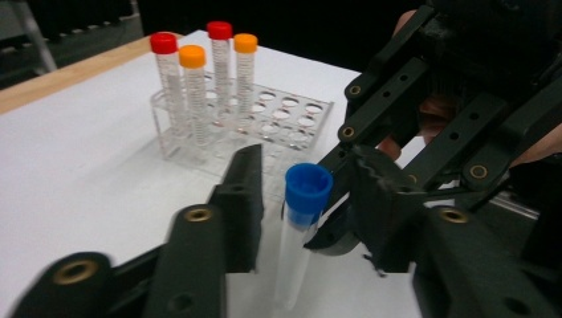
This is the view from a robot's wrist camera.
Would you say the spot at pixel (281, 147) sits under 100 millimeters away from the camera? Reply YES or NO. NO
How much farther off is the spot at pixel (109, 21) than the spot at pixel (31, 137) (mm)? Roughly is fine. approximately 1861 millimeters
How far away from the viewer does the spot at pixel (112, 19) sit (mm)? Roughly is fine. approximately 2186 millimeters
